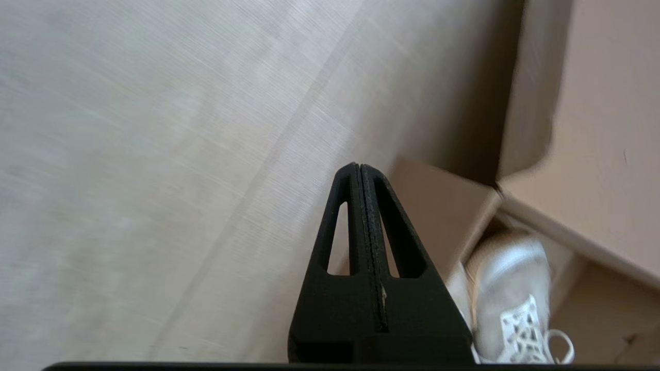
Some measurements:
The range from the camera to the surface at (242,84) is 24.6 cm.
From the look of it, the box wall at (443,206) is 24.3 cm from the camera.
The distance from the camera to the surface at (359,115) comes out to 27.9 cm.
The depth of the surface at (209,154) is 25.2 cm.
The surface at (156,197) appears at a camera distance of 25.0 cm.
From where the picture was taken, the surface at (232,74) is about 24.2 cm away.
